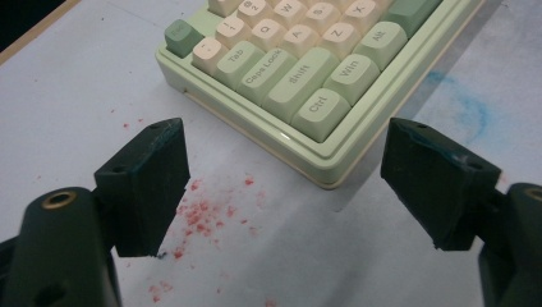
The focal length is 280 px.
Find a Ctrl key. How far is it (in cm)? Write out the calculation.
Pixel: (324, 110)
Edges: (304, 134), (338, 93)
Size in the image = √((338 − 304)² + (134 − 93)²) = 53 px
True size ≈ 2.3 cm
Depth = focal length × true size / size in the image = 280 × 2.3 / 53 = 12.2 cm
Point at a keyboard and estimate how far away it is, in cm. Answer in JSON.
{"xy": [303, 68], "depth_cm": 13.3}
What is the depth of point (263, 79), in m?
0.136
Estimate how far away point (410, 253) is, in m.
0.110
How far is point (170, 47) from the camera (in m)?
0.169
